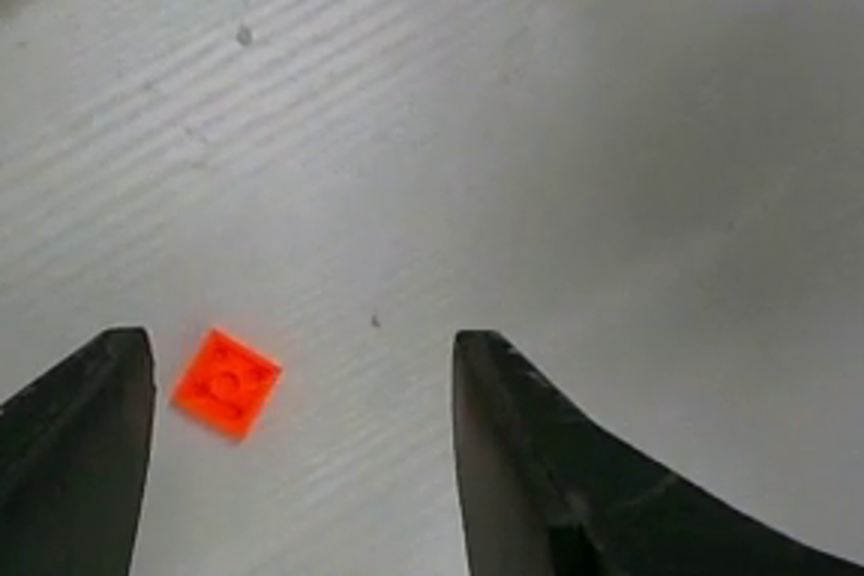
is the tiny orange-red lego @ (226,388) more than 4 centimeters across
(yes/no) Answer: no
which way must the tiny orange-red lego @ (226,388) travel sideways to end up centred in the photo? Answer: right
